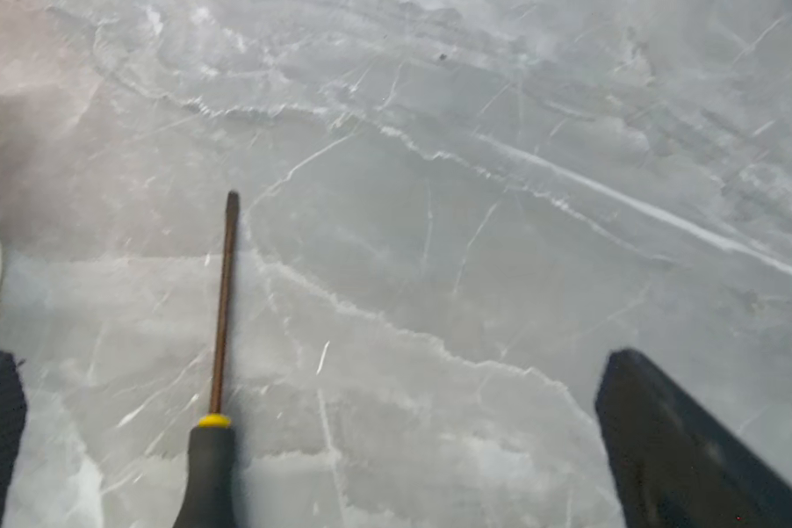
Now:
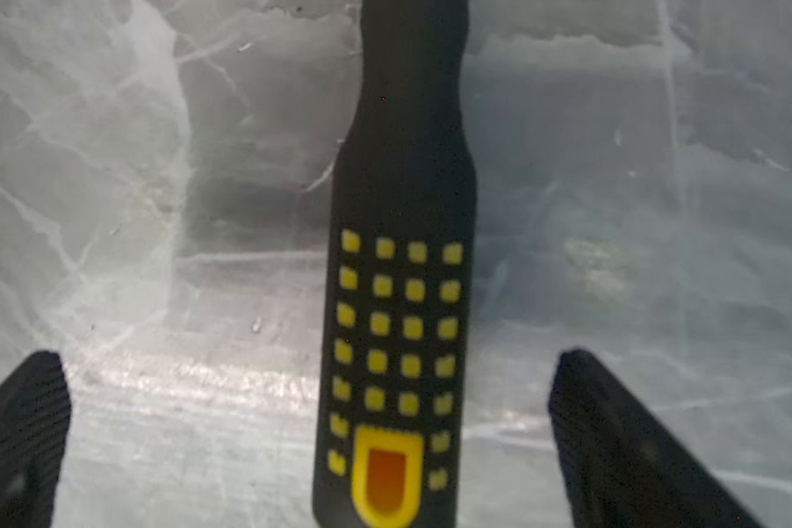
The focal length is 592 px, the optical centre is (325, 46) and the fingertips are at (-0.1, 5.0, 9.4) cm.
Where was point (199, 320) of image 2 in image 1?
out of view
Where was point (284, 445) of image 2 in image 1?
out of view
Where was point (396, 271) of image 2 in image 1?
out of view
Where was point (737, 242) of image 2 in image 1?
out of view
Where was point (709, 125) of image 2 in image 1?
[355, 494]
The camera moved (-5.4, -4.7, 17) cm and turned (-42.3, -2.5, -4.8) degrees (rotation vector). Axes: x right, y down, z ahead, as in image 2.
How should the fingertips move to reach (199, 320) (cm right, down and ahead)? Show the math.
Same point in image 1: out of view, so can't triangulate
Depth by eye ≈ 12.6 cm
Right of the camera ≈ -2.7 cm
Down from the camera ≈ 5.5 cm
From the fingertips = (right, down, depth) - fingertips = (-2.7, 5.5, 12.6) - (-0.1, 5.0, 9.4) = (-2.6, 0.5, 3.2) cm
Would closing now pinch that exact spot? no
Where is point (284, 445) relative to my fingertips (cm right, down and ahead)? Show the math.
Same point in image 1: out of view, so can't triangulate
Depth by eye ≈ 12.5 cm
Right of the camera ≈ -0.9 cm
Down from the camera ≈ 7.9 cm
From the fingertips = (right, down, depth) - fingertips = (-0.9, 7.9, 12.5) - (-0.1, 5.0, 9.4) = (-0.8, 2.9, 3.1) cm
Would closing now pinch that exact spot? no
